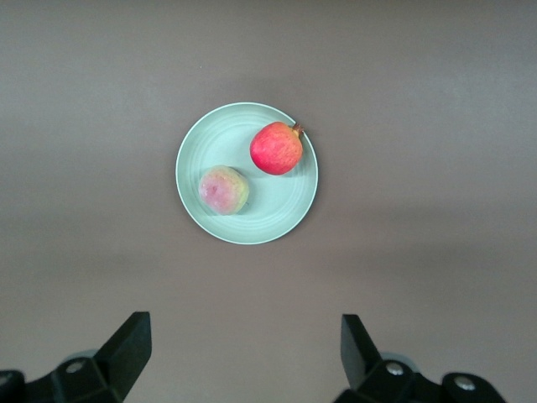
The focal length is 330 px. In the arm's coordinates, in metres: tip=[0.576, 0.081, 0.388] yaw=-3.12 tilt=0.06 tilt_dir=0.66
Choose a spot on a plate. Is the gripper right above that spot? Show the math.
Plate: pixel (276, 206)
Going straight down, the gripper lands at: (272, 204)
Offset right in the image: about 0.007 m
Offset up in the image: about -0.003 m
Image right, in the arm's axes = (cos(yaw), sin(yaw)) = (cos(-3.12), sin(-3.12)) = (-1.000, -0.022)
Image up, in the arm's axes = (-sin(yaw), cos(yaw)) = (0.022, -1.000)
Move = offset right * image right + offset up * image up = 0.007 * (-1.000, -0.022) + (-0.003) * (0.022, -1.000) = (-0.007, 0.003) m
Goal = tip + move = (0.576, 0.081) + (-0.007, 0.003) = (0.569, 0.084) m
Distance to move = sqrt((-0.007)^2 + 0.003^2) = 0.008 m
Lined up (within 0.02 m)? 0.008 < 0.02, so yes
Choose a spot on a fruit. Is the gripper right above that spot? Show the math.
Fruit: pixel (276, 147)
Going straight down, the gripper lands at: (272, 204)
Offset right in the image: about 0.009 m
Offset up in the image: about 0.092 m
Image right, in the arm's axes = (cos(yaw), sin(yaw)) = (cos(-3.12), sin(-3.12)) = (-1.000, -0.022)
Image up, in the arm's axes = (-sin(yaw), cos(yaw)) = (0.022, -1.000)
Move = offset right * image right + offset up * image up = 0.009 * (-1.000, -0.022) + 0.092 * (0.022, -1.000) = (-0.007, -0.092) m
Goal = tip + move = (0.576, 0.081) + (-0.007, -0.092) = (0.569, -0.011) m
Distance to move = sqrt((-0.007)^2 + (-0.092)^2) = 0.092 m
Lined up (within 0.02 m)? 0.092 >= 0.02, so no
